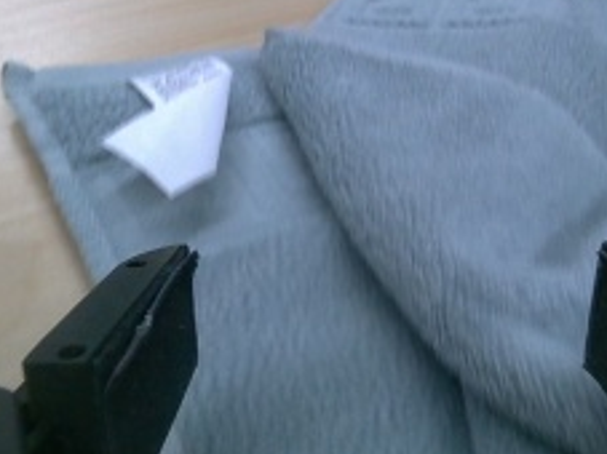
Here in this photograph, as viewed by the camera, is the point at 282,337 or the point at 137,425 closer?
the point at 137,425

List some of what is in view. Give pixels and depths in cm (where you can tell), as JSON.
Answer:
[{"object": "towel", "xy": [466, 150]}, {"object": "label", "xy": [177, 129], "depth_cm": 20.5}]

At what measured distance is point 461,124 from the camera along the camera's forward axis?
0.211m

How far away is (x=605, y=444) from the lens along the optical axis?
0.414 ft

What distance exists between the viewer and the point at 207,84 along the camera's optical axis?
8.68 inches

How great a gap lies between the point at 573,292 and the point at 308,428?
0.085m

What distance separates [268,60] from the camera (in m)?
0.232

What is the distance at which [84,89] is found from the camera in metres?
0.213

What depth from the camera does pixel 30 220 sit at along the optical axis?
0.573 feet

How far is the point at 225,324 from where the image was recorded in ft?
0.552

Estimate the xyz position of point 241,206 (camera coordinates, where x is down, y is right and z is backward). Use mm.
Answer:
(-7, -21, -200)

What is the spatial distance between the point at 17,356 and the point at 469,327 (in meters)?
0.118

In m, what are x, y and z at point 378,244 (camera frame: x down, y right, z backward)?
(0.005, 0.024, -0.180)

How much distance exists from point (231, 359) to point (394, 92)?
11.6cm

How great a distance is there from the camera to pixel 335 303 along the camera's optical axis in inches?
7.02

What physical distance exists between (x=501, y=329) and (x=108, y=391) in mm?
116

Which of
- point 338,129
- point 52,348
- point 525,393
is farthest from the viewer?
point 338,129

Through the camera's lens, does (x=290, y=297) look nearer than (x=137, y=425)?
No
